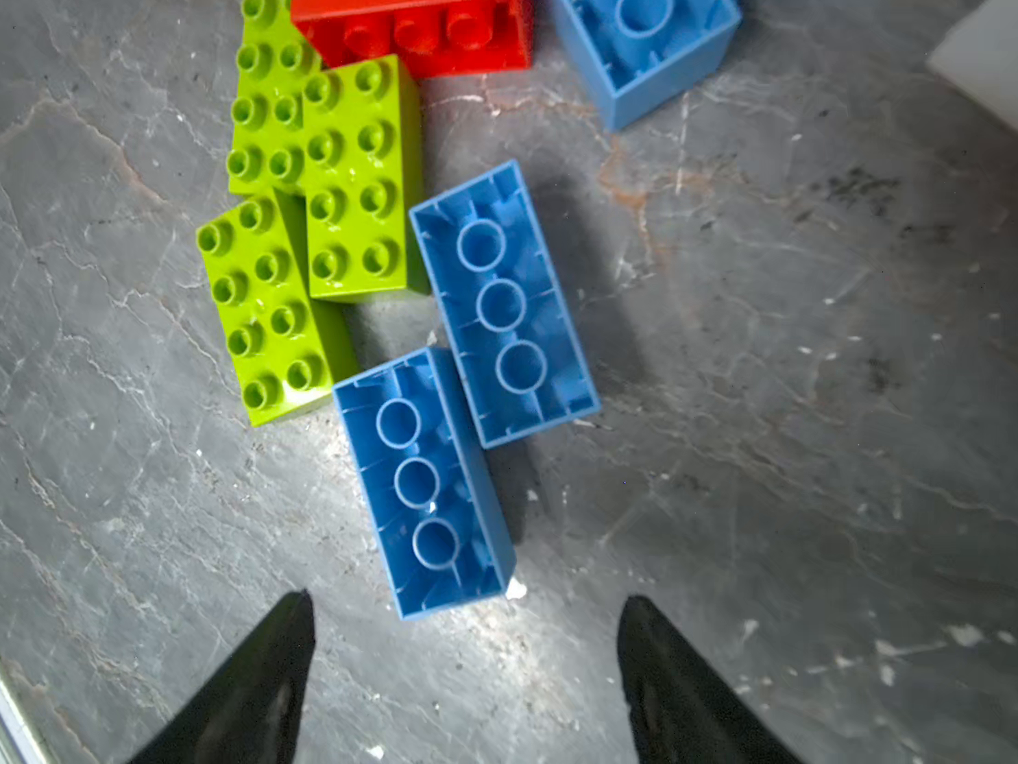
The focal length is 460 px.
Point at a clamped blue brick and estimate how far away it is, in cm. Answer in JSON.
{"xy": [529, 388], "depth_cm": 12.0}
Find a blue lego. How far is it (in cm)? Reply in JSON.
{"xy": [644, 7], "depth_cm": 11.8}
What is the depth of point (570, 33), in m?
0.12
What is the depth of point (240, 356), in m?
0.14
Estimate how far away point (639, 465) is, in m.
0.13
